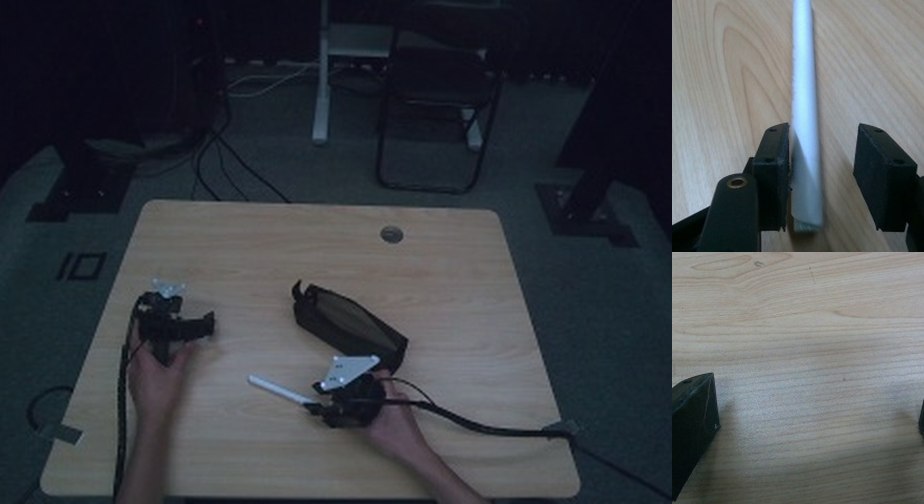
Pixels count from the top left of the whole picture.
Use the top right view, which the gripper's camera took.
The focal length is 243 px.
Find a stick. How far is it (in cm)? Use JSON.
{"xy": [806, 140], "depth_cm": 11.5}
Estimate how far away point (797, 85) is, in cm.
13.2
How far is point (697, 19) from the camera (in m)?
0.168
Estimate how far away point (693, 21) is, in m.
0.167
